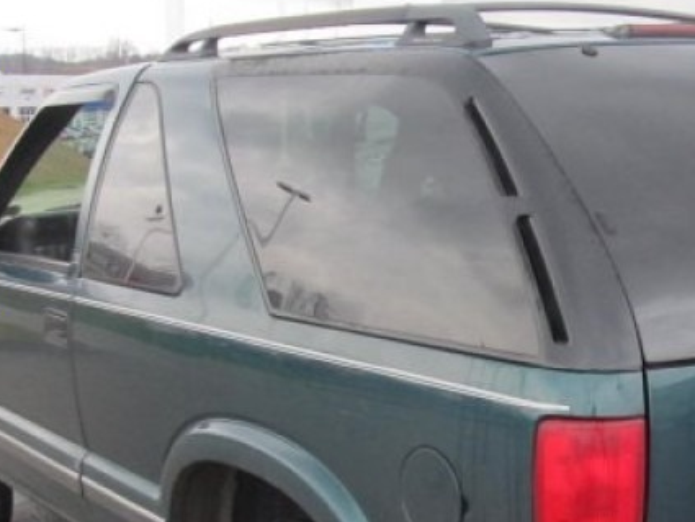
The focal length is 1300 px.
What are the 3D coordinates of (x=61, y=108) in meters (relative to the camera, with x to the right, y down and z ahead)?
(-0.93, -0.49, 4.43)

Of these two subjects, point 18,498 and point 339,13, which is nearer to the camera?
point 339,13

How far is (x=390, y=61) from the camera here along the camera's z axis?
9.58 ft

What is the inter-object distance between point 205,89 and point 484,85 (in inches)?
43.9

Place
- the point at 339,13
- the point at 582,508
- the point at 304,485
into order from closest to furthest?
the point at 582,508
the point at 304,485
the point at 339,13

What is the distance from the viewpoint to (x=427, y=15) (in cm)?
304

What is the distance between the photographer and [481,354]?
242 cm

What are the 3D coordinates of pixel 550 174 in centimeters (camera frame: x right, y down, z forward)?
(39, -17, 251)

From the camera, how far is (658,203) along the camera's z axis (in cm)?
254

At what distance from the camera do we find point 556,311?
233cm

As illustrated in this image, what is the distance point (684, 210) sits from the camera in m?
2.55

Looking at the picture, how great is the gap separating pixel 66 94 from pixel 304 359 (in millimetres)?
1947

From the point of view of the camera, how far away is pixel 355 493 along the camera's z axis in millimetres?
2657

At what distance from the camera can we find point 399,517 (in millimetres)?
2545

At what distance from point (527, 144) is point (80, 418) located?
187 cm

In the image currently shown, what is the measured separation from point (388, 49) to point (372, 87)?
97 mm

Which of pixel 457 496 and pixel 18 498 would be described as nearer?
pixel 457 496

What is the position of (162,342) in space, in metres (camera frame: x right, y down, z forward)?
(-0.46, 0.21, 3.35)

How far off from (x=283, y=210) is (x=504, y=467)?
1036 millimetres

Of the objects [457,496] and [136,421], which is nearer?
[457,496]

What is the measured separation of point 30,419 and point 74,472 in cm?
42

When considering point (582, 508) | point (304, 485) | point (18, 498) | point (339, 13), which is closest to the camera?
point (582, 508)

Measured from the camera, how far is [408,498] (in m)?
2.52
